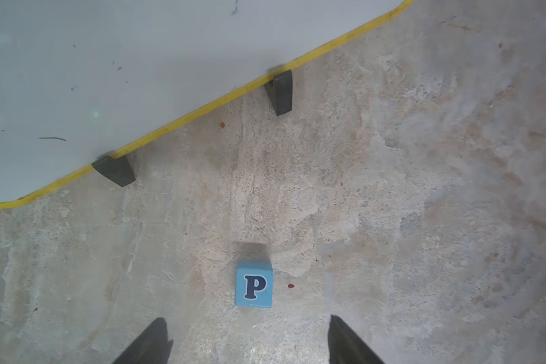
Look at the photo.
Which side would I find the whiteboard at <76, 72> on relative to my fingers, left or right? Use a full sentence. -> Aligning the TCP with the whiteboard at <76, 72> requires a shift to the left.
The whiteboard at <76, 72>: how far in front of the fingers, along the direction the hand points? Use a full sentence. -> To be level with the whiteboard at <76, 72>, the gripper must still advance 3 in.
